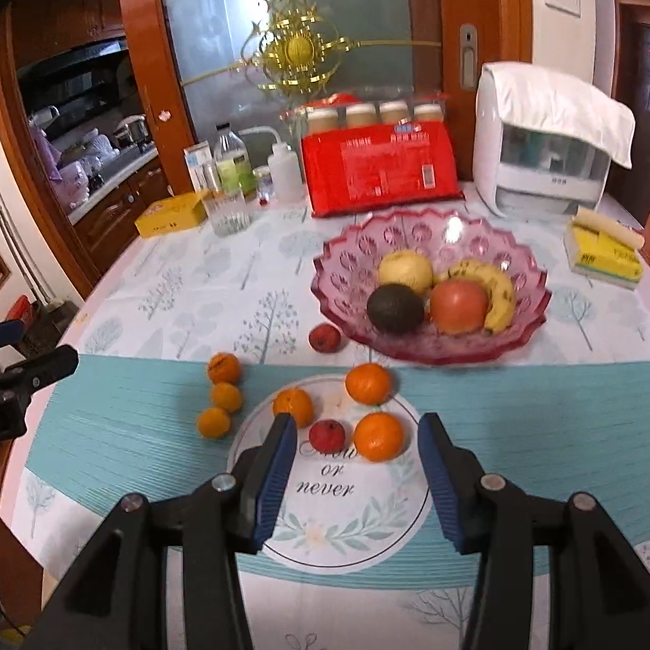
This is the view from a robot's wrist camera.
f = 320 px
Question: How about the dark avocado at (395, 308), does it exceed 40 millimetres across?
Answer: yes

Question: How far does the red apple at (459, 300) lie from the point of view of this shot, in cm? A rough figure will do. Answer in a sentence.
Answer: The distance from the camera to the red apple at (459, 300) is 34 centimetres.

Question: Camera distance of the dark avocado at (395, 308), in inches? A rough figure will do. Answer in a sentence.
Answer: The distance from the camera to the dark avocado at (395, 308) is 13 inches.

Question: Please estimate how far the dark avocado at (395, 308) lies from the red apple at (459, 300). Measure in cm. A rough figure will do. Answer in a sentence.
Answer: The vector from the dark avocado at (395, 308) to the red apple at (459, 300) has a length of 8 centimetres.

